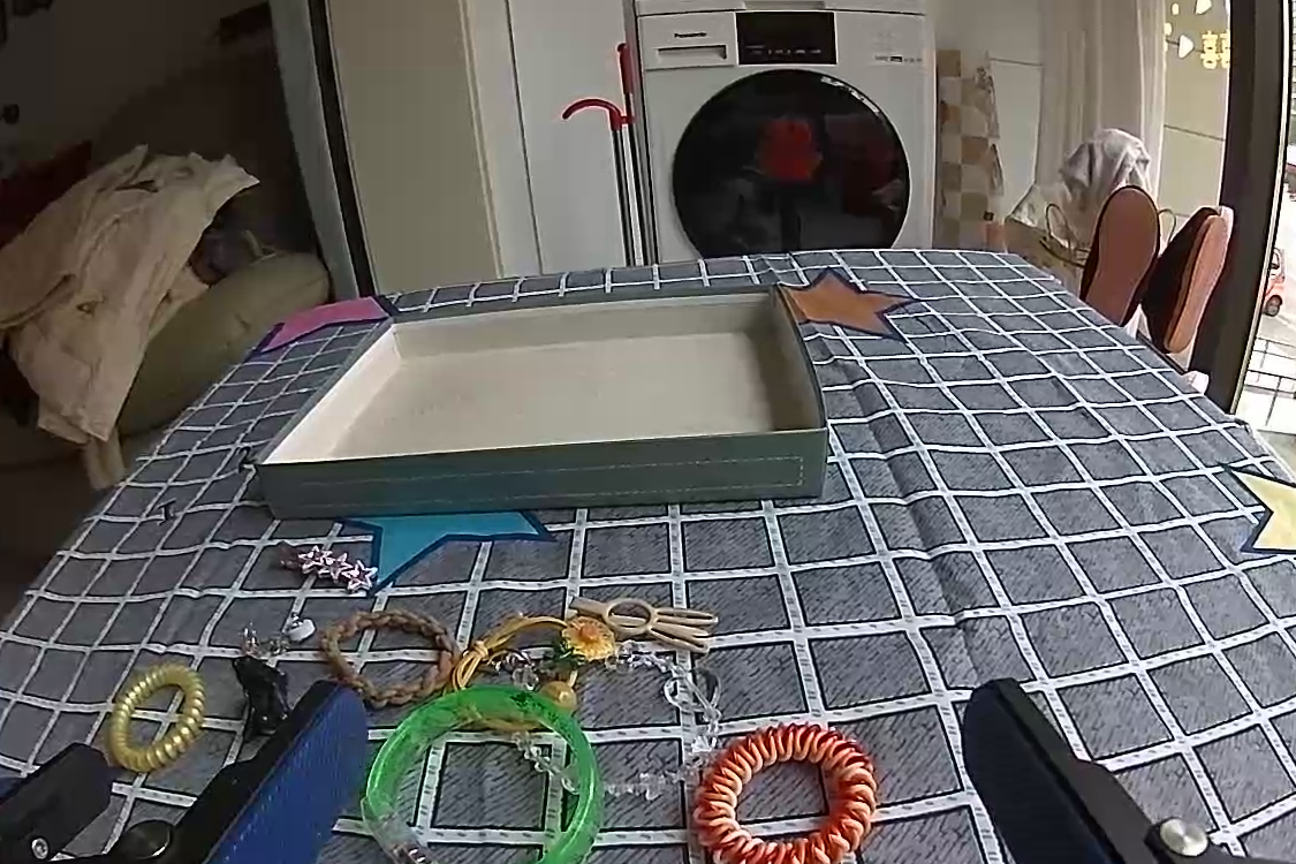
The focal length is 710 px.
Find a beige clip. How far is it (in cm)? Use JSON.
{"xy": [633, 616], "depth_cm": 27.2}
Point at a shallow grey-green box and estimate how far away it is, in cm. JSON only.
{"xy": [665, 399], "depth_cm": 41.5}
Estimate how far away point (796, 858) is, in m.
0.171
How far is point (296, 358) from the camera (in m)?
0.565
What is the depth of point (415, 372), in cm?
48.8
